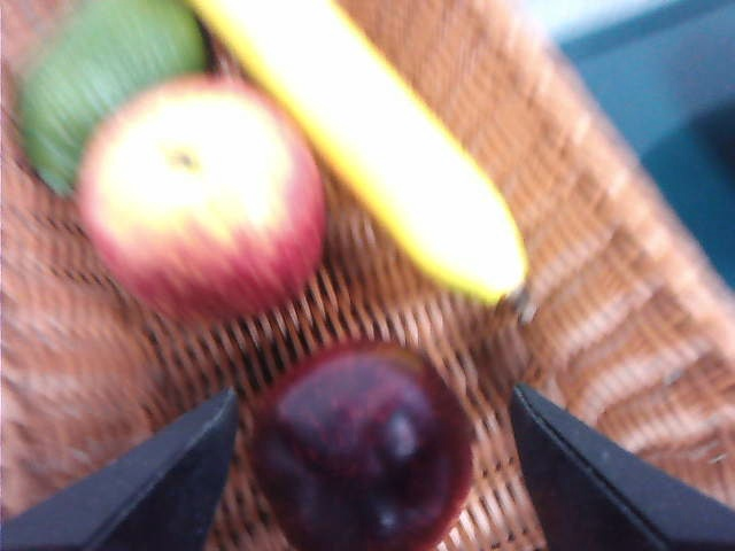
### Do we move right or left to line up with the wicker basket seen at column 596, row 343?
Right

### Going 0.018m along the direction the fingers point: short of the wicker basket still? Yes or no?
Yes

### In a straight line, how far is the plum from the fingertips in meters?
0.012m

